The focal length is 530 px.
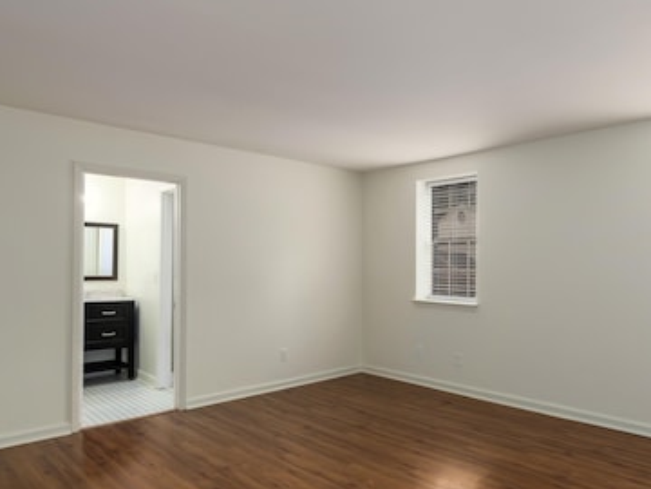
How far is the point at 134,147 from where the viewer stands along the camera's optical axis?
4910 millimetres

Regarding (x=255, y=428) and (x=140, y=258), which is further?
(x=140, y=258)

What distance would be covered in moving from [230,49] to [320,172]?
3.17 m

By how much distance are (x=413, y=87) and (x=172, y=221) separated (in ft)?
10.6

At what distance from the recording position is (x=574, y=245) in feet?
14.1

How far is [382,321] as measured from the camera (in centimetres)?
620

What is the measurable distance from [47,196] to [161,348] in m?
2.05

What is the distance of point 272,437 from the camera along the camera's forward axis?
13.5ft

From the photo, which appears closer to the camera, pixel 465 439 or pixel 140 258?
pixel 465 439

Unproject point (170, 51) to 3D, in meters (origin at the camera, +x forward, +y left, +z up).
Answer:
(3.13, 0.81, 1.03)

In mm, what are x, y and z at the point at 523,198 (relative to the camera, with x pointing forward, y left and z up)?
(4752, -1861, 427)

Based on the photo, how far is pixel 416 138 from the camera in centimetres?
474

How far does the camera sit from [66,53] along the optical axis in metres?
3.24

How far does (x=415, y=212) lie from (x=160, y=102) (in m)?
2.87

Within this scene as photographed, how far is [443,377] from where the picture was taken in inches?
214

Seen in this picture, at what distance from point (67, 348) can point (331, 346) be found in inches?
108

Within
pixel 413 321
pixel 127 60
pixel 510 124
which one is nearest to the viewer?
pixel 127 60

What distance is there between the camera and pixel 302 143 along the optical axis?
516cm

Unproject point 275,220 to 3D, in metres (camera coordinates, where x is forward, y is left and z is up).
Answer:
(5.79, 0.49, 0.24)

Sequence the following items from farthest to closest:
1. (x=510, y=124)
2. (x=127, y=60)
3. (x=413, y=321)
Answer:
(x=413, y=321) → (x=510, y=124) → (x=127, y=60)

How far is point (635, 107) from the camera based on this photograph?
3.59 m

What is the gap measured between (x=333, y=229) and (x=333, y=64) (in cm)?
324
